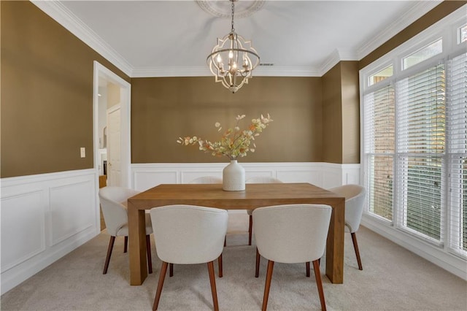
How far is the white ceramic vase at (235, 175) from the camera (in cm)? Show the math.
Opposite edges: (234, 159), (234, 191)
Real size ~ 31.5 cm
Apparent size = 191 - 159 = 32 px
Focal length ~ 210 px
Distance from the camera = focal length * real size / apparent size = 210 * 31.5 / 32 = 206.7 cm
